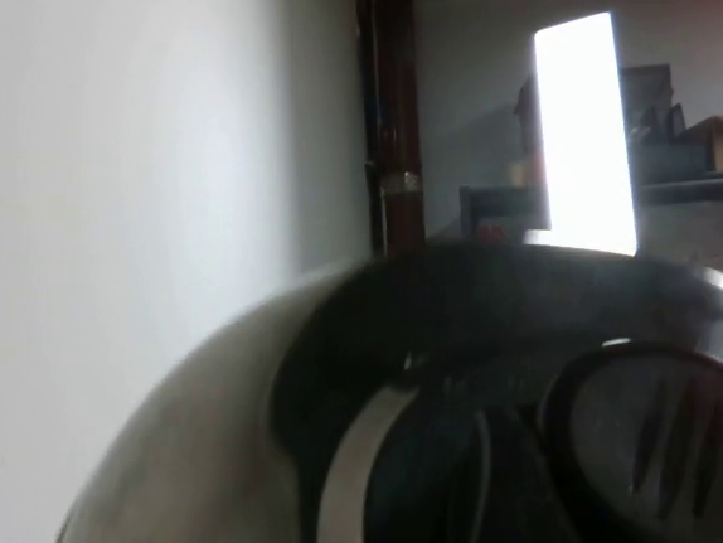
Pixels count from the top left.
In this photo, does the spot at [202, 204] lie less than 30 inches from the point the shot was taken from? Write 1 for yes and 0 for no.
0
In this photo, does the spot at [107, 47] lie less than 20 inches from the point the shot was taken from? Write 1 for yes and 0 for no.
0
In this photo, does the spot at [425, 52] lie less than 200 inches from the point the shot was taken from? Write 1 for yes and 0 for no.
1
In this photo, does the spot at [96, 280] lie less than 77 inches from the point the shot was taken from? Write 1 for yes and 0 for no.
1
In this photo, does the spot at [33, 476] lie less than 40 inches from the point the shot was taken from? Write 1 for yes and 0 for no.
1
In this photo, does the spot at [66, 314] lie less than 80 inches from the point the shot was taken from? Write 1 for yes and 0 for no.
1
